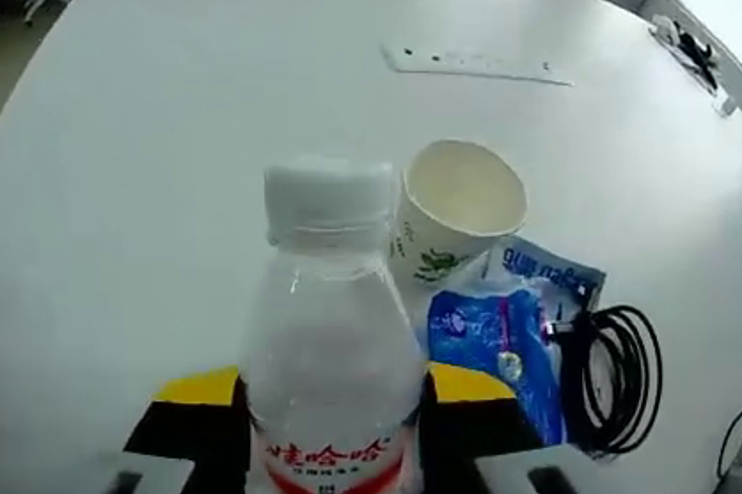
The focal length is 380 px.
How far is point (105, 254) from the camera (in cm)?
22.4
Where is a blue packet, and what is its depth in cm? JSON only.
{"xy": [483, 333], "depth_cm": 19.6}
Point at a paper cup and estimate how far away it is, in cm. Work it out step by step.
Location: (462, 199)
Opposite edges: (412, 162), (476, 255)
Span in pixels = sqrt((476 - 412)^2 + (255 - 162)^2) = 113 px
Real span: about 6.0 cm
Distance from the camera = focal length * real span / span in pixels = 380 * 6.0 / 113 = 20.2 cm
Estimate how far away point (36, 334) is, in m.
0.181
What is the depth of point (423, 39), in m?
0.437
